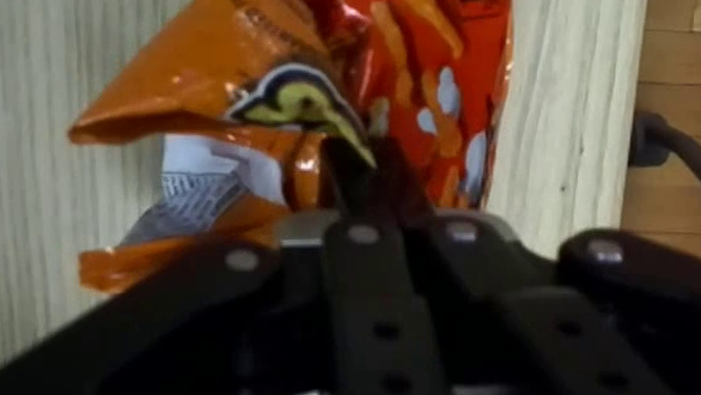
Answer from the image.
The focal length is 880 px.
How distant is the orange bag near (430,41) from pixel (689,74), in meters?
0.931
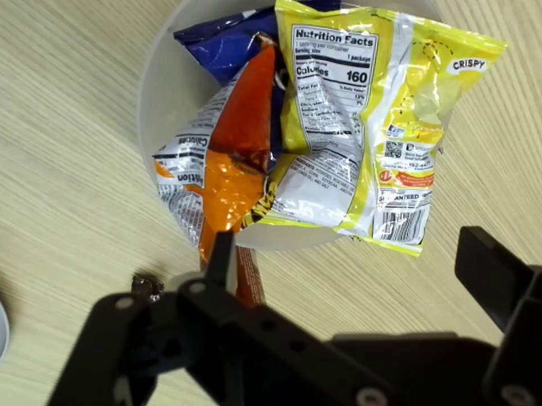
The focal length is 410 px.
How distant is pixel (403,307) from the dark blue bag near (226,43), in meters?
0.417
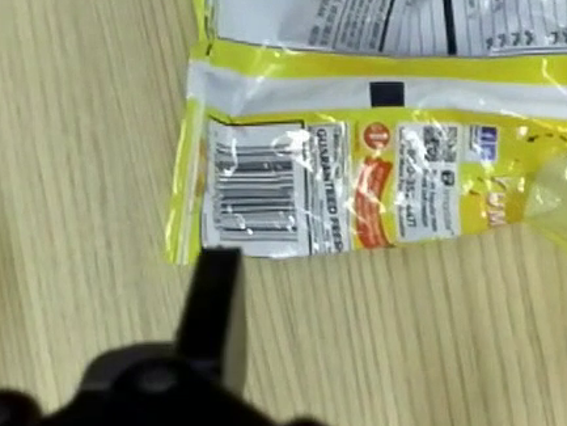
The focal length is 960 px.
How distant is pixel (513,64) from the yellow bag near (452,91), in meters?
0.018
